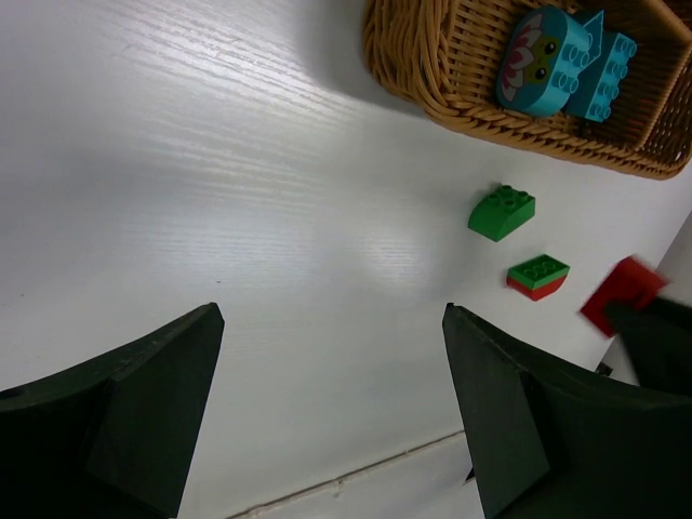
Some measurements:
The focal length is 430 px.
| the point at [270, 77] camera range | 21 centimeters. |
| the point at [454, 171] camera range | 32 centimeters. |
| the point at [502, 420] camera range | 9 centimeters. |
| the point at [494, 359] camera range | 10 centimeters. |
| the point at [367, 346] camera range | 36 centimeters. |
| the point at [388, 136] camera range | 27 centimeters. |
